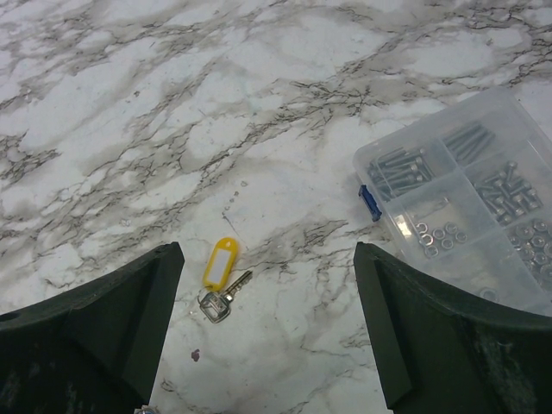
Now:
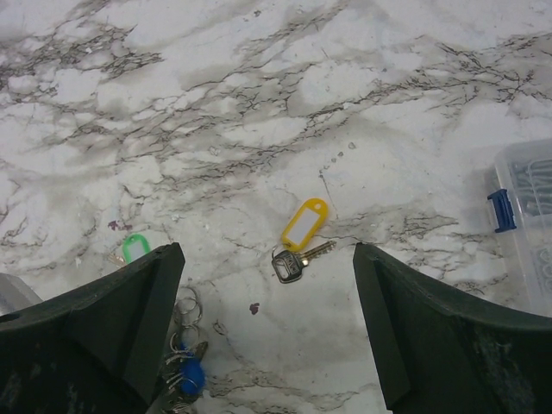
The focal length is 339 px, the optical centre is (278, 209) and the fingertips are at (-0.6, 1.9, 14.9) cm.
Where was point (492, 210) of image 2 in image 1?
[364, 204]
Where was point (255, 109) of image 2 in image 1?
[154, 175]
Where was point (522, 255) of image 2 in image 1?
[395, 234]
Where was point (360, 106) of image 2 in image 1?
[243, 148]
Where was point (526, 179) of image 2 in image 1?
[378, 172]
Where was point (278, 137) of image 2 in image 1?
[179, 194]
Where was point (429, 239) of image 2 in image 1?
[328, 243]
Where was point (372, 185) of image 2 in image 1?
[269, 212]
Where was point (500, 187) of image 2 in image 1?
[362, 184]
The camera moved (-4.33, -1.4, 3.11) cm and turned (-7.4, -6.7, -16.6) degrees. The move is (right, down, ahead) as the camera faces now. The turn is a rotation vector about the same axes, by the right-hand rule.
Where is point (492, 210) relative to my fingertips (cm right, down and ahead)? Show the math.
In image 1: (364, 204)
Lens distortion: small
Without the rotation = (364, 204) rotated by (7.4, 6.7, 16.6) degrees = (412, 191)
Shift in x = 412 - 492 = -80 px
Pixels from centre = 412 - 278 = 134 px
Depth = (focal length * move right - pixels from centre * move ahead) / shift = (339 * (-4.33) - 134 * 3.11) / (-80) = (-1467.87 - 416.74) / (-80) = -1884.61 / (-80) = 23.6 cm
Right of the camera = (x - centre x) * depth / focal length = (492 - 278) * 23.6 / 339 = 14.9 cm
Down from the camera = (y - centre y) * depth / focal length = (210 - 209) * 23.6 / 339 = 0.1 cm
From the fingertips = (right, down, depth) - fingertips = (14.9, 0.1, 23.6) - (-0.6, 1.9, 14.9) = (15.5, -1.8, 8.7) cm
Between the fingers? no
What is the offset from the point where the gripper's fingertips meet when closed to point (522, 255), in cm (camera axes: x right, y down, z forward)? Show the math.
In image 1: (395, 234)
Lens distortion: small
Without the rotation = (395, 234) rotated by (7.4, 6.7, 16.6) degrees = (433, 230)
Shift in x = 433 - 522 = -89 px
Pixels from centre = 433 - 278 = 155 px
Depth = (focal length * move right - pixels from centre * move ahead) / shift = (339 * (-4.33) - 155 * 3.11) / (-89) = (-1467.87 - 482.05) / (-89) = -1949.92 / (-89) = 21.9 cm
Right of the camera: about 16.0 cm
Down from the camera: about 3.0 cm
From the fingertips = (right, down, depth) - fingertips = (16.0, 3.0, 21.9) - (-0.6, 1.9, 14.9) = (16.6, 1.1, 7.0) cm
Between the fingers? no
